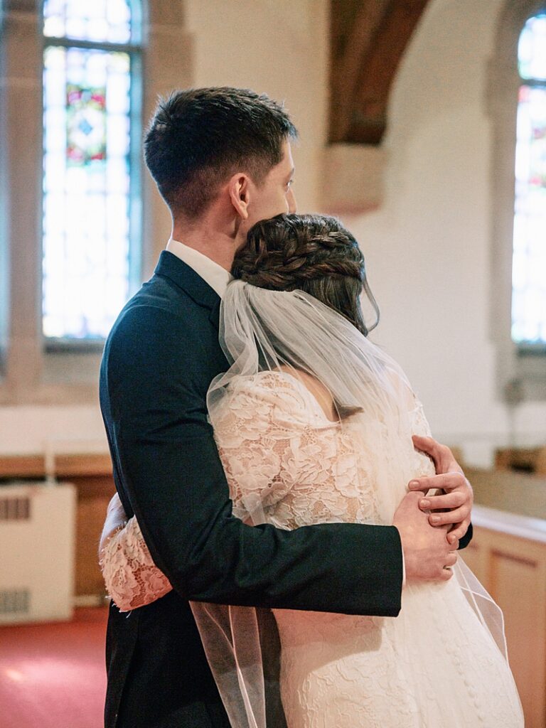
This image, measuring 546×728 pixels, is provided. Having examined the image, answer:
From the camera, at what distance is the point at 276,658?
152cm

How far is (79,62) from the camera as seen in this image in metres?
6.29

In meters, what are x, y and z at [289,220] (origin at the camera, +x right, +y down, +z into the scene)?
(0.03, -0.25, 1.57)

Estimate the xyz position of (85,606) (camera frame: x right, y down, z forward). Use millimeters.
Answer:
(-1241, 1604, 5895)

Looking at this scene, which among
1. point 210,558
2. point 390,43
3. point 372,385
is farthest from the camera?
point 390,43

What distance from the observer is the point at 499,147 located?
7.16 meters

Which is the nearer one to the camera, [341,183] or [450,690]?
[450,690]

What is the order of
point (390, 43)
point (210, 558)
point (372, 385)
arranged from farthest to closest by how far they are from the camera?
point (390, 43) > point (372, 385) > point (210, 558)

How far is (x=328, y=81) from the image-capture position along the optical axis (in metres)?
6.50

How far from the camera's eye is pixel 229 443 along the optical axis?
141 cm

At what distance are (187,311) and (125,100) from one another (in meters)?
5.25

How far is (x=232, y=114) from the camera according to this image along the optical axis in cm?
154

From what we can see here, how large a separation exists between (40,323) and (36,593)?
177 centimetres

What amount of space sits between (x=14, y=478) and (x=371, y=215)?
3206 mm

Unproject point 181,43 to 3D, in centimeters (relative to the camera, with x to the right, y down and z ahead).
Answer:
(-63, -223, 617)

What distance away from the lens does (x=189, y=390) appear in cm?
140

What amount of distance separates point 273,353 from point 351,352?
6.0 inches

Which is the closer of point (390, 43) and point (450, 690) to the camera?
point (450, 690)

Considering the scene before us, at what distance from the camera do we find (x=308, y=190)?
6.54 meters

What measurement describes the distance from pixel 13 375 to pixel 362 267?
470 cm

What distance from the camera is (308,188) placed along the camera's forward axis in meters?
6.54

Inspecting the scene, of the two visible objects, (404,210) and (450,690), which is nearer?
(450,690)

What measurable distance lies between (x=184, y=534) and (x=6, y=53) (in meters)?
5.31
